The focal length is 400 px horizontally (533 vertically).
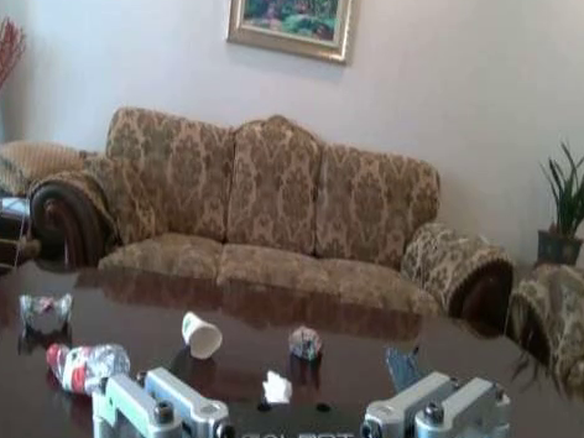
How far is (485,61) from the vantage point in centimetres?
282.1

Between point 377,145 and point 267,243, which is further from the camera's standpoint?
point 377,145

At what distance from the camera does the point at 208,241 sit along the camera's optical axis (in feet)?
7.336

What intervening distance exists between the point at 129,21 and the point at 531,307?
250.7cm

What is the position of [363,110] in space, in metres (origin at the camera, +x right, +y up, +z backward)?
(0.473, 0.548, -2.753)

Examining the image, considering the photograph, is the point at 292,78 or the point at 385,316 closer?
the point at 385,316

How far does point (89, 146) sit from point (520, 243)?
2.999 metres

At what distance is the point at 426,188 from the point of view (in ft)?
8.269

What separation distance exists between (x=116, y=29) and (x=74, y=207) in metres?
1.182

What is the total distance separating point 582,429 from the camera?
100.8 centimetres

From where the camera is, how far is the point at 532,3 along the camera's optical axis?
282.0 centimetres

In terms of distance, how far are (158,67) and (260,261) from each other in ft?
4.207

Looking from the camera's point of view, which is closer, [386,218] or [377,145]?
[386,218]

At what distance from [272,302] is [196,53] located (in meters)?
1.673

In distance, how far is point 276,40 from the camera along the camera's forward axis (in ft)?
8.638

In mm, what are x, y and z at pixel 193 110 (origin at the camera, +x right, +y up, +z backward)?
(-648, 535, -2611)

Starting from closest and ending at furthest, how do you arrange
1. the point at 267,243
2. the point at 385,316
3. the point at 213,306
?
the point at 213,306 → the point at 385,316 → the point at 267,243

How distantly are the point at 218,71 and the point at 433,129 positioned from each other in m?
1.484

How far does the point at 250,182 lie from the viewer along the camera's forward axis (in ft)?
7.856

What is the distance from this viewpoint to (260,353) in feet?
3.351

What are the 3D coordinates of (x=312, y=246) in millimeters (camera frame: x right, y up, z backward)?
(118, -123, -2420)

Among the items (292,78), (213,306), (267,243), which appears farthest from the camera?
(292,78)

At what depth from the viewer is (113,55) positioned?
251.2 centimetres
